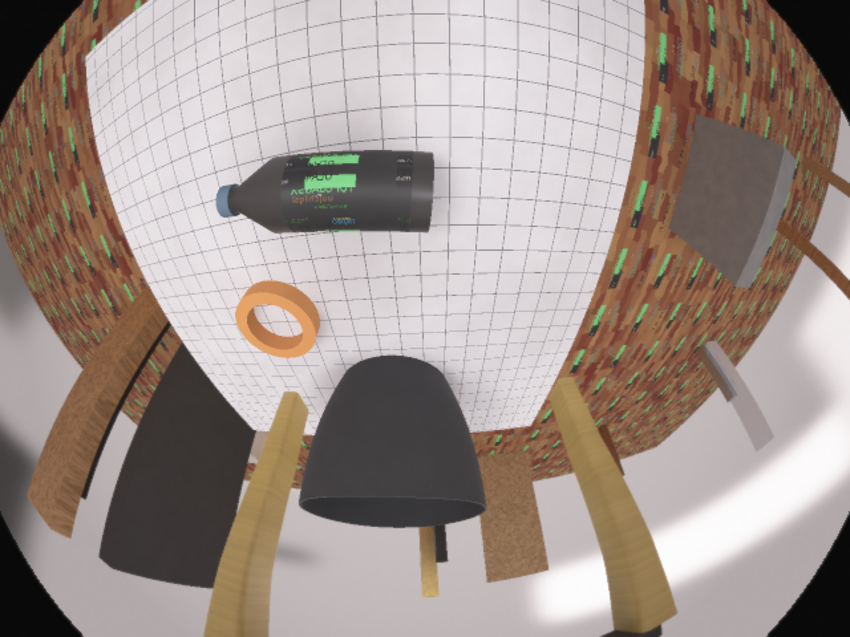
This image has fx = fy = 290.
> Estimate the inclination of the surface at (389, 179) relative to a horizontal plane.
30 deg
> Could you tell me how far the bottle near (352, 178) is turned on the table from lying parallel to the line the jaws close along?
6 deg
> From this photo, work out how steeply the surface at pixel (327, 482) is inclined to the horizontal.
89 deg
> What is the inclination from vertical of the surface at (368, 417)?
8 deg
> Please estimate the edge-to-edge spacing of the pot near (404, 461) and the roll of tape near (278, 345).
6.3 centimeters
